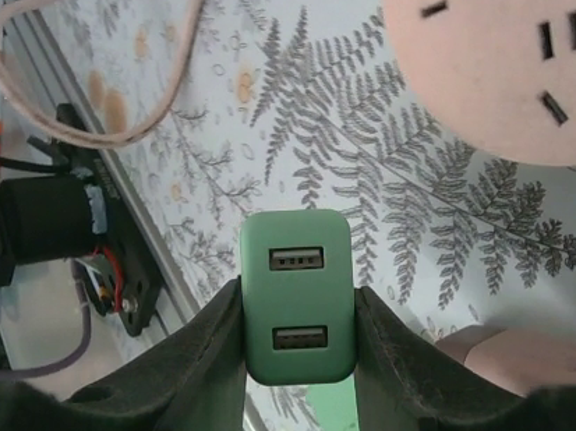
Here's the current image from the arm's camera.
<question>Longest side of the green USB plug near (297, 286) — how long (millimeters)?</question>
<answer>I'd guess 39 mm.</answer>
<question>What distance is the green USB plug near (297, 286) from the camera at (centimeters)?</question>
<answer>12.4 cm.</answer>
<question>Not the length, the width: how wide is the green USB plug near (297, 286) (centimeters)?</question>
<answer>Somewhere near 2.5 cm.</answer>
